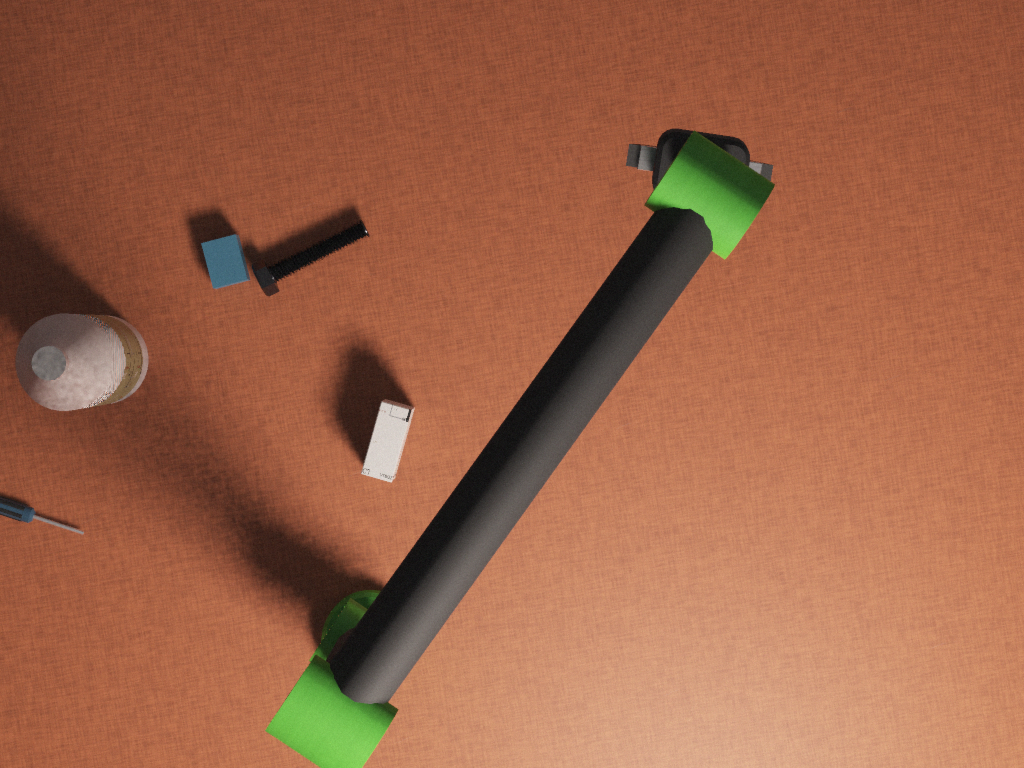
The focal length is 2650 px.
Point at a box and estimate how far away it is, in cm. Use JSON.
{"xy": [387, 440], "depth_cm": 253.8}
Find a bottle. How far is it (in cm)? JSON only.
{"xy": [81, 361], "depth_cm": 234.6}
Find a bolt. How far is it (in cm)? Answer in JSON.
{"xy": [305, 258], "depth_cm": 259.6}
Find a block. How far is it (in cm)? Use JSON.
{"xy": [225, 261], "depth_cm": 258.7}
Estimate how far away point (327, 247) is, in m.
2.60
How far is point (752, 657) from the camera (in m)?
2.62
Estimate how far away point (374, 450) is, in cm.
253.8
